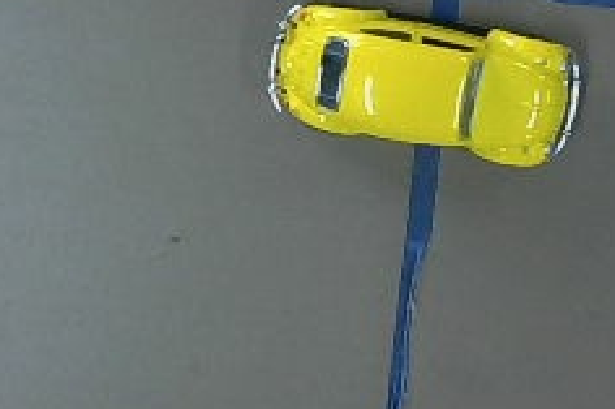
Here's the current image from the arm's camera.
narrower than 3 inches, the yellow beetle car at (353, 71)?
Yes
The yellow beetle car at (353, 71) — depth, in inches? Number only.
16.9
